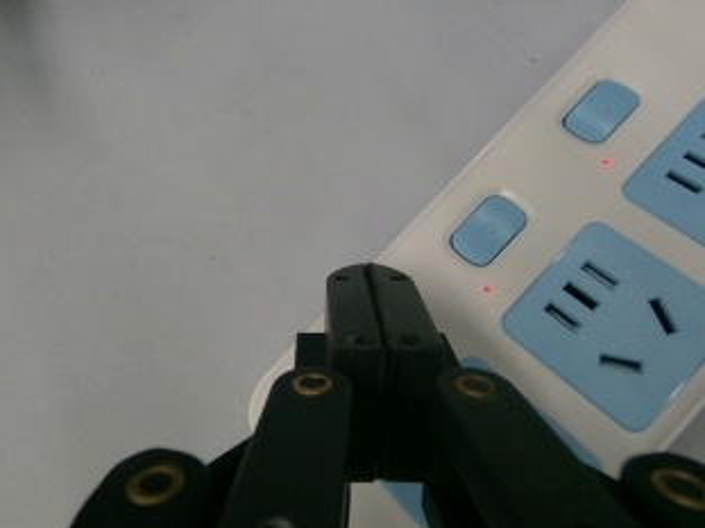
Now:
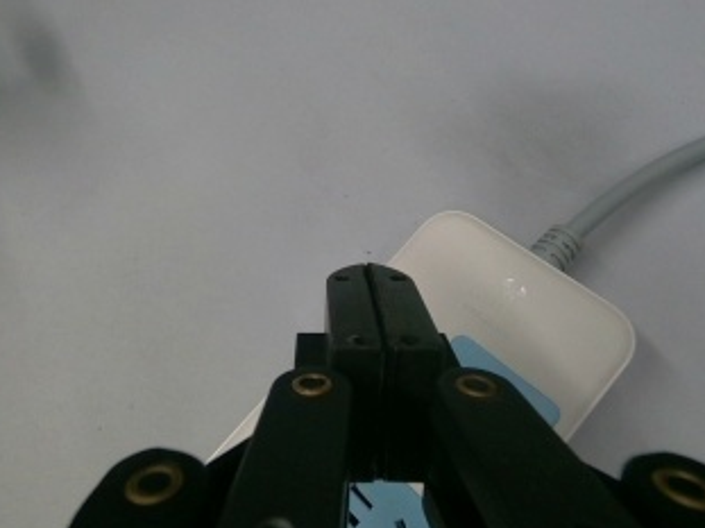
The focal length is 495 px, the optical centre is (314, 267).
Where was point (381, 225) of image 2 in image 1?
[547, 31]
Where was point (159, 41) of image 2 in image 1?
out of view
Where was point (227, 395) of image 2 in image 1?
[369, 217]
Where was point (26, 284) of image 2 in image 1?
[109, 119]
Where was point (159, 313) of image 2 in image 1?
[276, 138]
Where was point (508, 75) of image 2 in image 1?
out of view
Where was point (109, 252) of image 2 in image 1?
[209, 80]
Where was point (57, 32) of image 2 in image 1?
out of view
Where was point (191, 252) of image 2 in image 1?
[310, 74]
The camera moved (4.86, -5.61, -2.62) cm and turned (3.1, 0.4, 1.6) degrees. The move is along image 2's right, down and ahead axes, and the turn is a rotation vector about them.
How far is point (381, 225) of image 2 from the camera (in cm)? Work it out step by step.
In image 1: (547, 31)
Lens distortion: small
With the camera's turn undone = (547, 31) rotated by (-3.1, -0.4, -1.6) degrees = (531, 58)
Disparity in y = 58 - 225 = -167 px
Pixels from centre = 58 - 267 = -209 px
Depth = (focal length × move down - pixels from centre × move ahead) / disparity = (495 × (-5.61) - (-209) × (-2.62)) / (-167) = (-2776.95 - 547.58) / (-167) = -3324.53 / (-167) = 19.9 cm
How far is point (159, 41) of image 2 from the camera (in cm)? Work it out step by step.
In image 1: out of view, so can't triangulate
Estimated depth ≈ 27.7 cm
